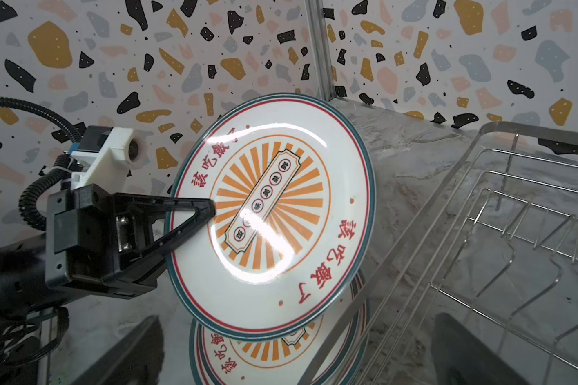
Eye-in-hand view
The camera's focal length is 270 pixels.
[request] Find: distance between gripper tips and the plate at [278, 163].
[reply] 15.1 cm
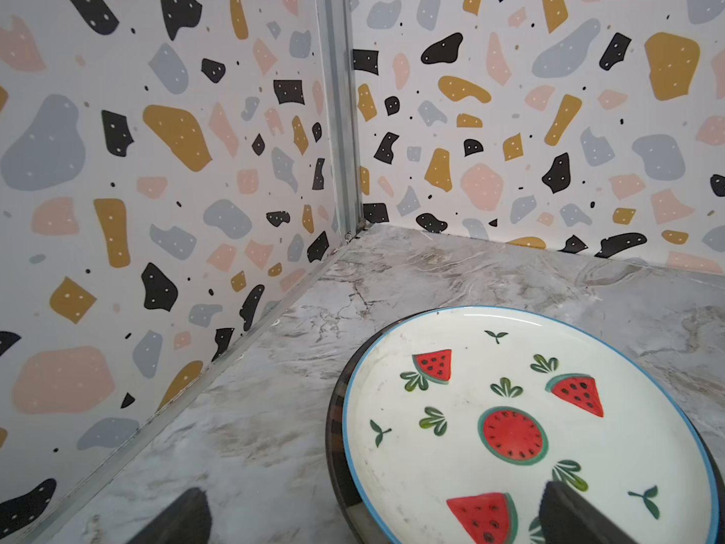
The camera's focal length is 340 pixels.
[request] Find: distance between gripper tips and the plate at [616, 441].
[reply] 18.8 cm
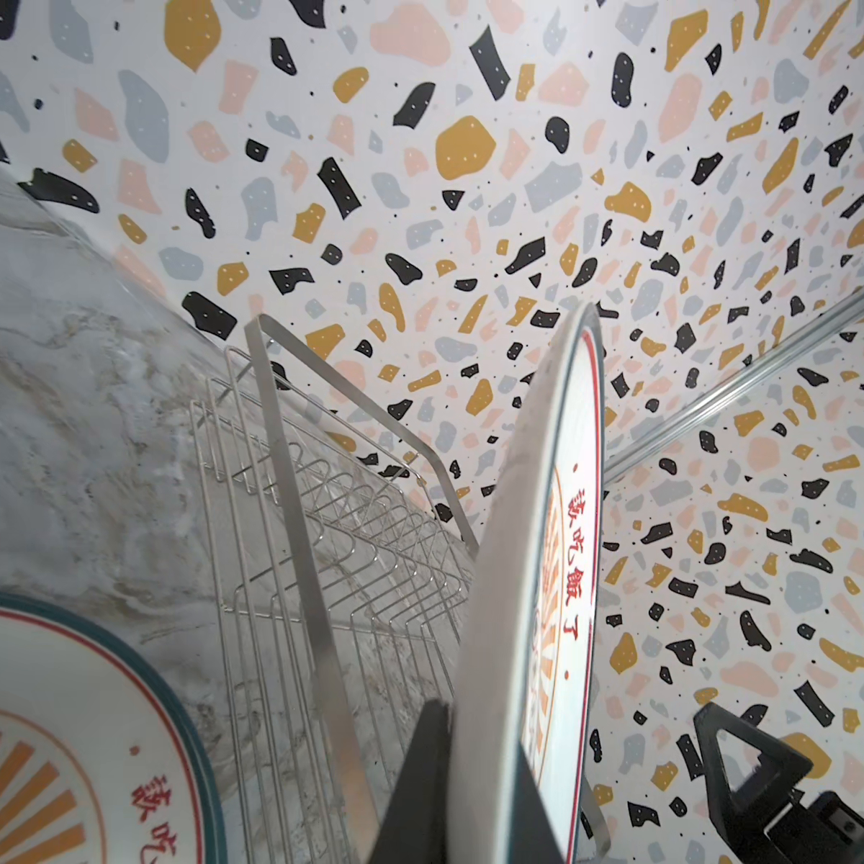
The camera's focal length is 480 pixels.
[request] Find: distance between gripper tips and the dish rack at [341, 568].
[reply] 42.1 cm
